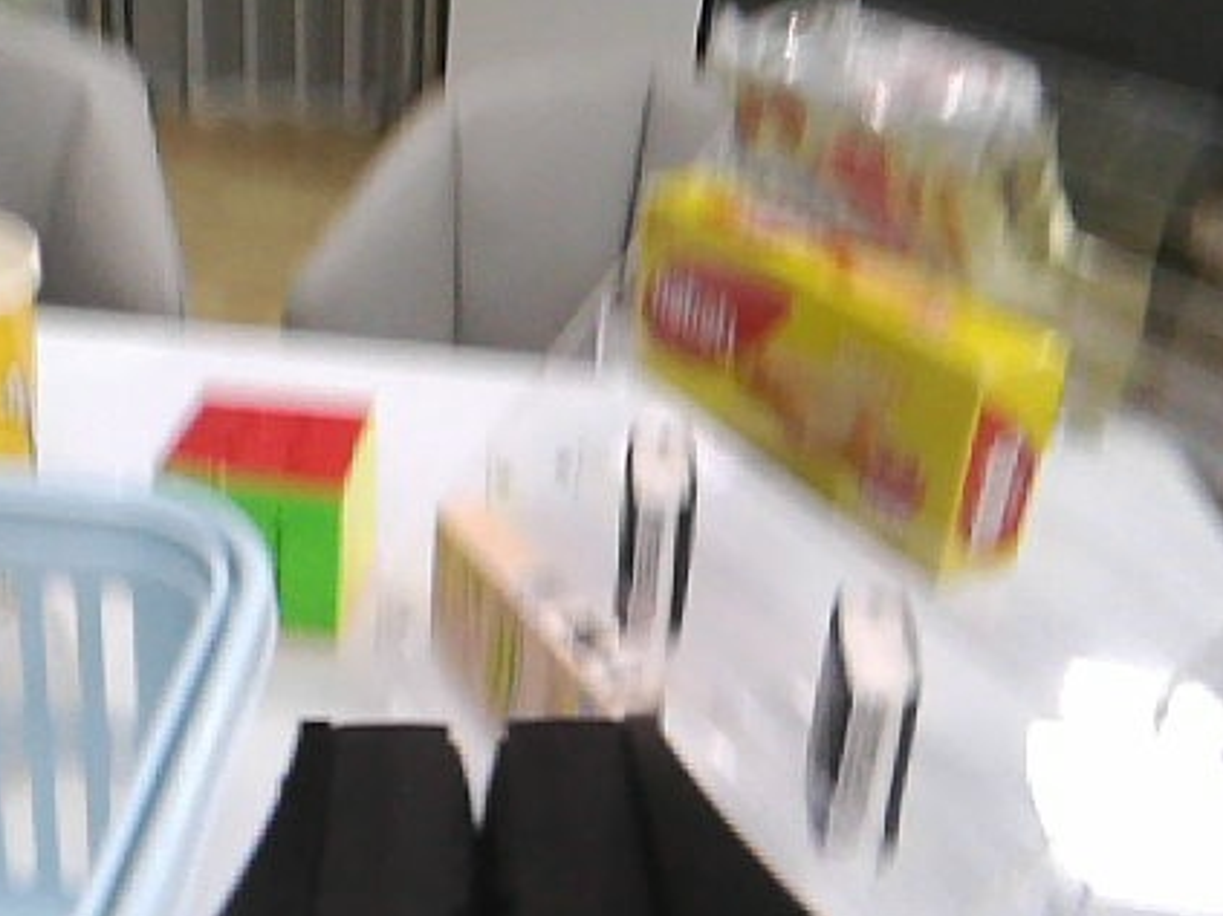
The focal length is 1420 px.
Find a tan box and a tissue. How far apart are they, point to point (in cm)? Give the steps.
Tan box: pixel (504, 608), depth ≈ 58.5 cm
Tissue: pixel (863, 726), depth ≈ 44.4 cm
Difference in the image plane ≈ 10.8 cm
Depth difference = 58.5 − 44.4 = 14.1 cm
Straight-line distance = √(difference in the image plane² + depth difference²) = √(10.8² + 14.1²) = 17.8 cm
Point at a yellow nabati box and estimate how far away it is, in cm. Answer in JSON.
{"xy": [857, 374], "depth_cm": 49.9}
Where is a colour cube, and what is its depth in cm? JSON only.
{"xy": [279, 492], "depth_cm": 63.6}
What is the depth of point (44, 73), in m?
1.10
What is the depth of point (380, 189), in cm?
108.4
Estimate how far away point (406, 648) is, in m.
0.67
